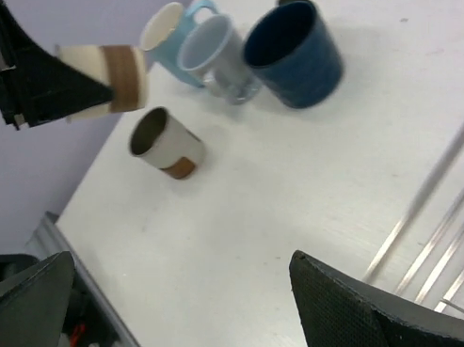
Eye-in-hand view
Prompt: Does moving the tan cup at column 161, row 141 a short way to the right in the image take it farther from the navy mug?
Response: no

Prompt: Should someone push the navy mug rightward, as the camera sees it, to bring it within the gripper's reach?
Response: no

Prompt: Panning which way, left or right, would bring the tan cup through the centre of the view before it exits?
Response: left

